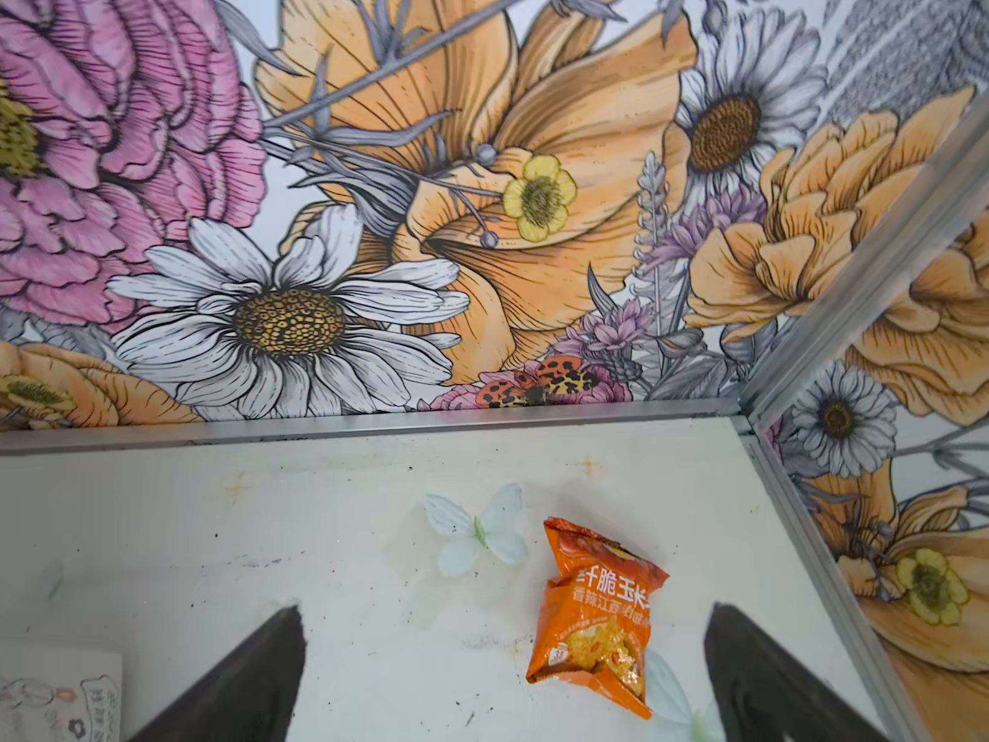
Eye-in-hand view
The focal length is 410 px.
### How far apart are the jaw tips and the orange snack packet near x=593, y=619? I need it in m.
~0.261 m

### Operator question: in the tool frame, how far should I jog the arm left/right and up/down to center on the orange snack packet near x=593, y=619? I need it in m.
right: 0.070 m and down: 0.202 m

